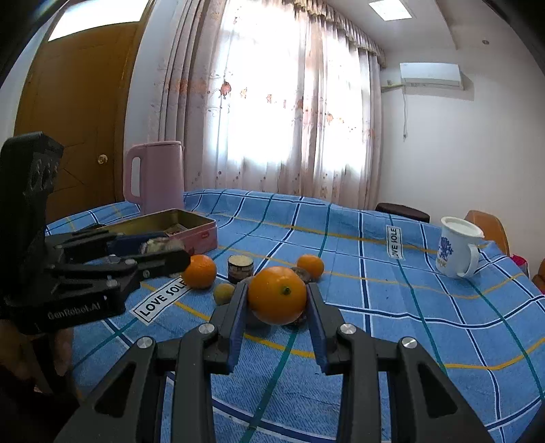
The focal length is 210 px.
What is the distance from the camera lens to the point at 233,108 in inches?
43.90

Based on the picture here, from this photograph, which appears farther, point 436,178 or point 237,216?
point 436,178

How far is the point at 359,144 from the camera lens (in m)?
1.97

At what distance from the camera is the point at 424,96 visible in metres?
1.59

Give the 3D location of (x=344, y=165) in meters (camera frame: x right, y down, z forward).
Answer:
(0.705, -0.698, 1.957)

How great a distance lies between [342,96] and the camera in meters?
1.62

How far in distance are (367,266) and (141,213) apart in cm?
58.6

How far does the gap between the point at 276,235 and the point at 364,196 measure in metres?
2.11

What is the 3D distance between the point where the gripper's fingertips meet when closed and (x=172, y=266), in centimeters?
7.5

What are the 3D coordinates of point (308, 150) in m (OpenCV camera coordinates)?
(0.269, -0.667, 1.556)

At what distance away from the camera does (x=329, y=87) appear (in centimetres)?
148.7

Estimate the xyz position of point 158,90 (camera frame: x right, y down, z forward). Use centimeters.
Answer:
(-62.5, -77.4, 78.9)

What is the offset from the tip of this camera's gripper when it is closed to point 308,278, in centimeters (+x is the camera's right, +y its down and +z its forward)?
(4.0, 1.8, 12.3)

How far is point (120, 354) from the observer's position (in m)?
0.12

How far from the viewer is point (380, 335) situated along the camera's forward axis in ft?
0.58

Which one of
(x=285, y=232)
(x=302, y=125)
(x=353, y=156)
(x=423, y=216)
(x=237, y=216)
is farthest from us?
(x=353, y=156)

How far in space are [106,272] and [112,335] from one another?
114 mm

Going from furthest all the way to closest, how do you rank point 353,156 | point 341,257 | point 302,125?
point 353,156 → point 302,125 → point 341,257

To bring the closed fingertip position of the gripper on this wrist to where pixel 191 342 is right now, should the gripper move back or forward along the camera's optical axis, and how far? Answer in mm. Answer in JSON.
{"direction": "back", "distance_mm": 64}

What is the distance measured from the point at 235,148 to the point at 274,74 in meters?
0.65

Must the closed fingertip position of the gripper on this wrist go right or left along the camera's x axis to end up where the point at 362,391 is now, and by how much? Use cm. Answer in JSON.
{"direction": "right", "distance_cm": 2.4}

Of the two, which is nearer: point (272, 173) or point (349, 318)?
point (349, 318)

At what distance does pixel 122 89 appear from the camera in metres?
0.74

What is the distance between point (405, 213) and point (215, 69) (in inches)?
77.72

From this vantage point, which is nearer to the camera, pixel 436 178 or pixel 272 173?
pixel 272 173

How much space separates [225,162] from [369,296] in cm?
118.0

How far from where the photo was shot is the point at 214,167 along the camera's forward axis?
118.4cm
